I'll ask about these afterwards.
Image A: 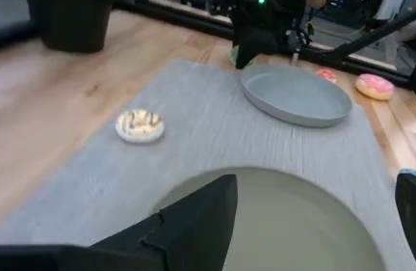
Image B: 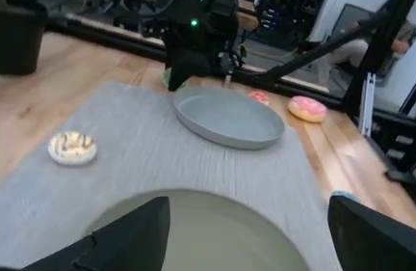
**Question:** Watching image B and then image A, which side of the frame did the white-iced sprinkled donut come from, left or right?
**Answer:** left

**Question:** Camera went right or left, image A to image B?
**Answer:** right

